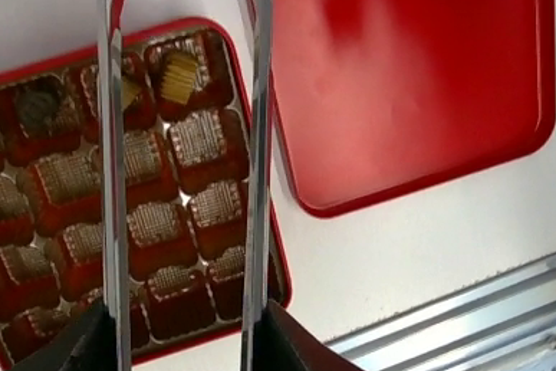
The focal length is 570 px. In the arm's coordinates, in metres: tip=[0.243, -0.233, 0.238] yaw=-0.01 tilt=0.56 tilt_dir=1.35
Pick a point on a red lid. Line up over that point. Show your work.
Red lid: at (414, 45)
Where the gripper would land: (144, 172)
Gap right in the picture ≈ 0.174 m
Gap up in the picture ≈ 0.073 m
Picture right, in the arm's axes = (cos(yaw), sin(yaw)) = (cos(-0.01), sin(-0.01)) = (1.000, -0.010)
Picture up, in the arm's axes = (-sin(yaw), cos(yaw)) = (0.010, 1.000)
Move = gap right × picture right + gap up × picture up = 0.174 × (1.000, -0.010) + 0.073 × (0.010, 1.000) = (0.175, 0.071) m
Target = tip + move = (0.243, -0.233) + (0.175, 0.071) = (0.418, -0.162) m
Length of the move = √(0.175² + 0.071²) = 0.189 m
Lined up before moving (within 0.02 m)? 0.189 ≥ 0.02, so no
